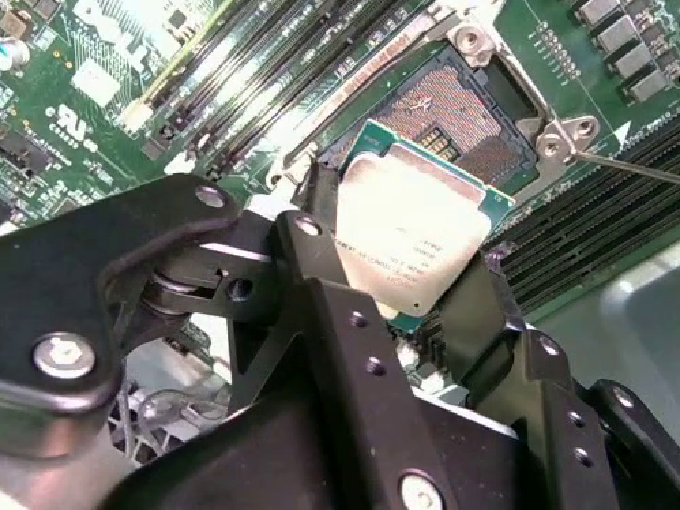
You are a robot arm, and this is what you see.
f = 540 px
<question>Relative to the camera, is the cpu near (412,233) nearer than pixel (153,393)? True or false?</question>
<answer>true</answer>
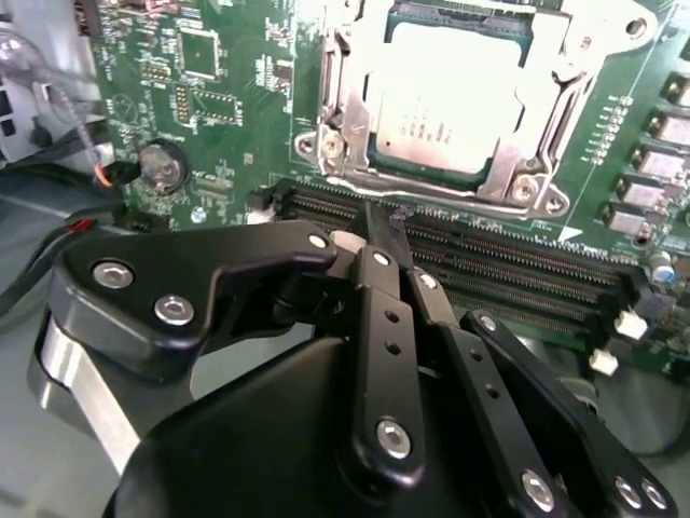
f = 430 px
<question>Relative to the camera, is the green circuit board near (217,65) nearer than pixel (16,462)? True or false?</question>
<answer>false</answer>
